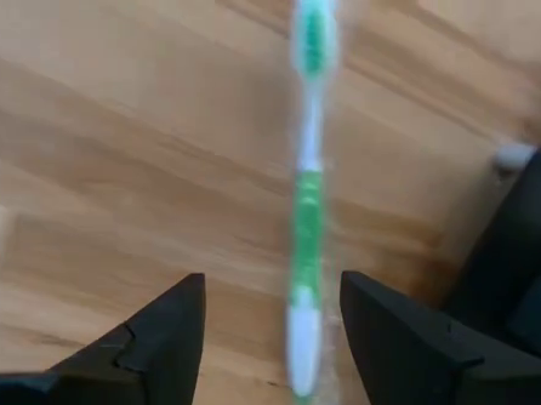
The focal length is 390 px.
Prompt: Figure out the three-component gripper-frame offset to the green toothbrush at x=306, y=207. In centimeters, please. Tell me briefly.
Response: To get to the green toothbrush at x=306, y=207: 1.6cm right, 0.3cm up and 5.6cm forward.

